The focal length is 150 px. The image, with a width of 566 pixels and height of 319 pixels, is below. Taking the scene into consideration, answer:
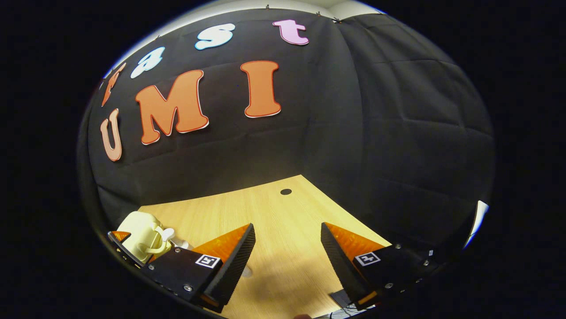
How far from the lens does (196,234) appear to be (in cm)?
39.2

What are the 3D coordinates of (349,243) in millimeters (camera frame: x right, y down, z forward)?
(55, 76, 91)

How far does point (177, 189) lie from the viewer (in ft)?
1.877

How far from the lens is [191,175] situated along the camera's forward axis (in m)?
0.575

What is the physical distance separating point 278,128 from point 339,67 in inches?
20.35

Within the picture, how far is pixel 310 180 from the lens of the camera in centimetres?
84.6

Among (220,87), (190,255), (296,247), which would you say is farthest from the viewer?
(220,87)

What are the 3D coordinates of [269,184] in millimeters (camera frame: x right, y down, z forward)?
(-71, 120, 737)

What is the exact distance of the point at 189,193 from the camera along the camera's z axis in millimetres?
608

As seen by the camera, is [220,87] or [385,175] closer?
[220,87]

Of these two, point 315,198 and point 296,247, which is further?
point 315,198

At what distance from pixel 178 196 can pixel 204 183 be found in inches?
7.60

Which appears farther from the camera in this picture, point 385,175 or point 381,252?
point 385,175

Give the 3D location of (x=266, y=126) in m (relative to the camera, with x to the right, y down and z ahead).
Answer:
(-0.075, -0.192, 0.617)

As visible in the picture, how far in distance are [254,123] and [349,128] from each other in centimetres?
47.2

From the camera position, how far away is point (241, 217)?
0.493 meters

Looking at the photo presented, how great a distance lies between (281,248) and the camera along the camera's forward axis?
33.3 centimetres

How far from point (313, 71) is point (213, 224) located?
0.920m

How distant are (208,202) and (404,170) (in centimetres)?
96.5

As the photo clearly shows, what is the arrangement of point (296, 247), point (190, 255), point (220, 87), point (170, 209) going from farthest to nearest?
point (170, 209) → point (220, 87) → point (296, 247) → point (190, 255)

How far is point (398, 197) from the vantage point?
52.4 cm

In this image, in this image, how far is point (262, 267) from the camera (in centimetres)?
26.8

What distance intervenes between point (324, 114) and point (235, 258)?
2.481 ft
